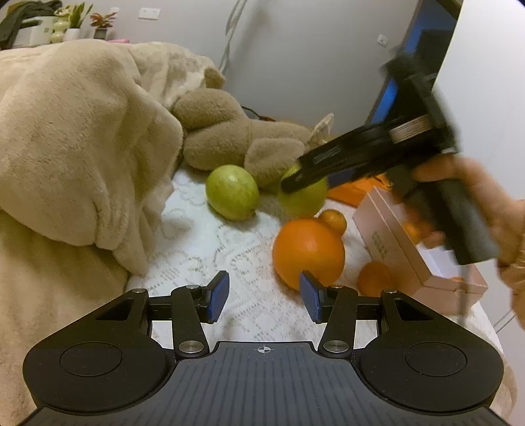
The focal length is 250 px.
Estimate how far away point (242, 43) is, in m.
1.410
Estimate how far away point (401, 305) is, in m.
0.079
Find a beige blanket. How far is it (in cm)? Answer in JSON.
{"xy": [92, 138], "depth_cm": 11.1}
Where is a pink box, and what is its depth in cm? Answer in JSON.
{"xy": [423, 272], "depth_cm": 22.2}
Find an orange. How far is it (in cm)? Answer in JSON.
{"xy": [305, 244], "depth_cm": 20.1}
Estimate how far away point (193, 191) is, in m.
0.304
